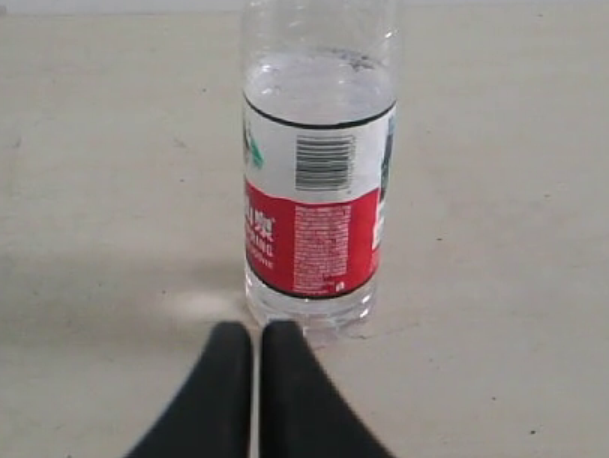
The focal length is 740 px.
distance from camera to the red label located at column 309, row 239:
329 mm
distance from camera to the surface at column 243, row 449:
81 mm
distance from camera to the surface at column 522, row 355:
351 mm
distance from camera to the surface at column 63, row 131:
502 mm
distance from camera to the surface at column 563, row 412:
327 mm
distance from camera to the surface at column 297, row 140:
304 mm
